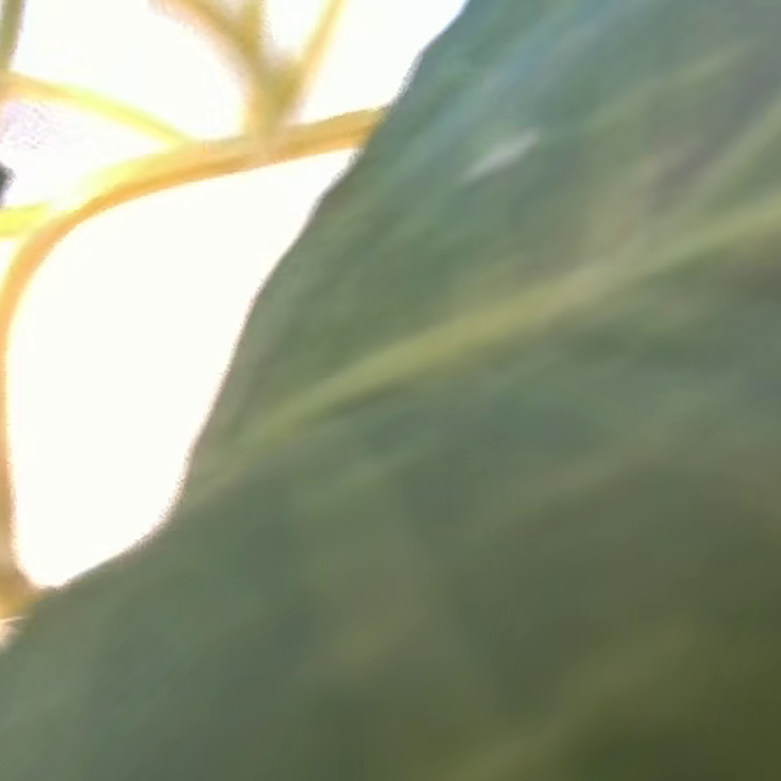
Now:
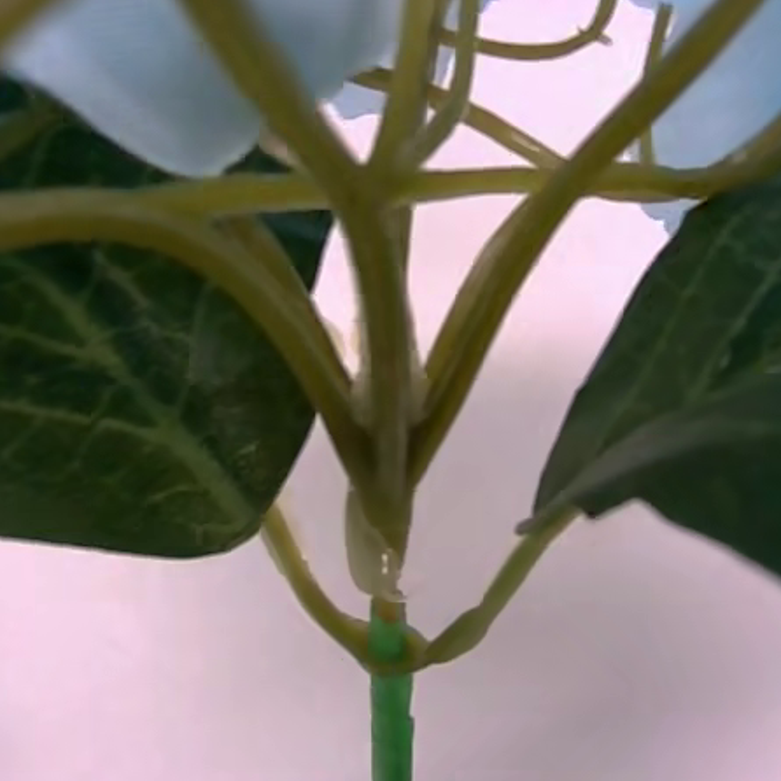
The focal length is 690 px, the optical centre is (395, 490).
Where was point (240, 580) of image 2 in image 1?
out of view
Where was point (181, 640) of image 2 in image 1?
out of view
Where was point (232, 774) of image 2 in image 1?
out of view
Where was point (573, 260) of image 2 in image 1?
out of view
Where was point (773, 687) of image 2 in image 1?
out of view
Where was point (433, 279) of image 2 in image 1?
out of view
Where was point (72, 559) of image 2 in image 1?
out of view
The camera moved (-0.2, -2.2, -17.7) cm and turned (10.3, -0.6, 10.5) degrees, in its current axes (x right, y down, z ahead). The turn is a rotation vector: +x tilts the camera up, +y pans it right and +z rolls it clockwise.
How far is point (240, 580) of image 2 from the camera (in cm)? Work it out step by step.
In image 1: out of view, so can't triangulate
Estimated depth: about 26.6 cm
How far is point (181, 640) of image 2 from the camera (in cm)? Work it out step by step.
In image 1: out of view, so can't triangulate
Estimated depth: about 26.6 cm
